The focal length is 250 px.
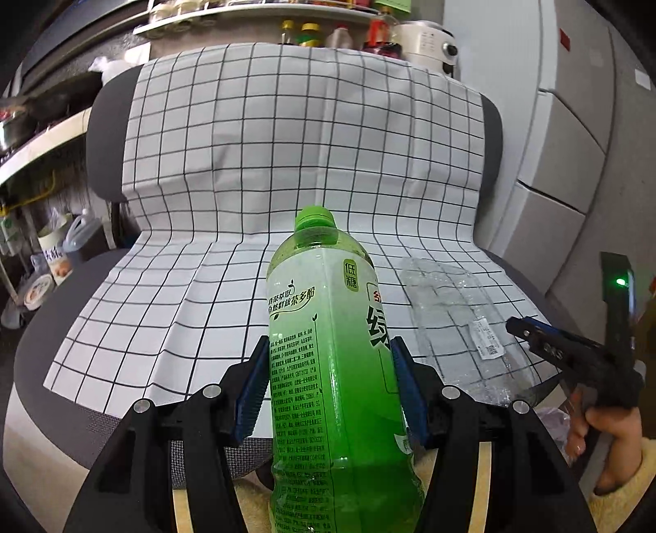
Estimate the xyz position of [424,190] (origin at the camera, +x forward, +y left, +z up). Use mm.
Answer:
(434, -177, 169)

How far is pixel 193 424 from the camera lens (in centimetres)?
5.7

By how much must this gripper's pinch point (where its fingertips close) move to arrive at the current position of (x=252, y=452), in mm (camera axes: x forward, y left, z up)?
(18, 57, -93)

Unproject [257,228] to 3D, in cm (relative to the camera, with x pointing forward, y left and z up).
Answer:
(41.4, 12.4, 8.6)

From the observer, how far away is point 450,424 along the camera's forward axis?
0.193 feet

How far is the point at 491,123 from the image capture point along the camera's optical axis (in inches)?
15.20

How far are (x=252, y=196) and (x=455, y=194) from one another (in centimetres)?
38.3

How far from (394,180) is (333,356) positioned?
401mm

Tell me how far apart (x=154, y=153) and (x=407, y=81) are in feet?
1.48

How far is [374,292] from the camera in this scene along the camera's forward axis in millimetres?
121

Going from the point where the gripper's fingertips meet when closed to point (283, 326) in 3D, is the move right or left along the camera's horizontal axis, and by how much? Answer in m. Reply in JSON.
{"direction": "left", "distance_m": 0.021}

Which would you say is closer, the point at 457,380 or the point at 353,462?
the point at 353,462

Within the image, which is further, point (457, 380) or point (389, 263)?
point (389, 263)

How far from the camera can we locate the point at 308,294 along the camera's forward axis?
0.11 m

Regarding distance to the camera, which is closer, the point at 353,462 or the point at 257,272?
the point at 353,462

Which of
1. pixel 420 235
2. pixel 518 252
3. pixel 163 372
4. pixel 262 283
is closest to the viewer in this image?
pixel 163 372

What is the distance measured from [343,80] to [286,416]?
43.6 centimetres

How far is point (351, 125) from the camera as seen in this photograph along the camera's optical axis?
0.35 metres

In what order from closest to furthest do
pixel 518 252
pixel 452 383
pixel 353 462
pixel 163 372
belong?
1. pixel 353 462
2. pixel 163 372
3. pixel 452 383
4. pixel 518 252

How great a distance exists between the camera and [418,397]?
2.89 inches

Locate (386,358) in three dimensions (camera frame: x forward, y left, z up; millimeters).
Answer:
(101, -24, -33)

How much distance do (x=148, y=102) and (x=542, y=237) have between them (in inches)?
39.16

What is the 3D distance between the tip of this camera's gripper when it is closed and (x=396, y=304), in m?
0.18

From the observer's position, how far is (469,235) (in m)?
0.49

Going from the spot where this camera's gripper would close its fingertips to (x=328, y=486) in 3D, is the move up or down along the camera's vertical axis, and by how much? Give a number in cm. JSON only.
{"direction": "down", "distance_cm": 3.3}

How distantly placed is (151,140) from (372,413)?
45.1 cm

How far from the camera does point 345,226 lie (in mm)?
451
